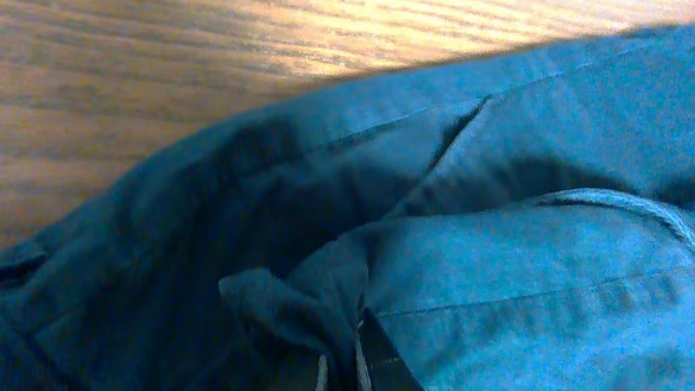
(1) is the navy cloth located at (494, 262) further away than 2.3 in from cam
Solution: yes
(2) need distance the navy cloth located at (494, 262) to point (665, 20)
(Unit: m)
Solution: 0.230 m
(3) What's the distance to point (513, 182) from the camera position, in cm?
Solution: 16.2 cm
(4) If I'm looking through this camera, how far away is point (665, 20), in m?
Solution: 0.247 m
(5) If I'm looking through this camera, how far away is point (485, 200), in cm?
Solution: 15.4 cm
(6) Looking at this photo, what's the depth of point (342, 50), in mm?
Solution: 138 mm
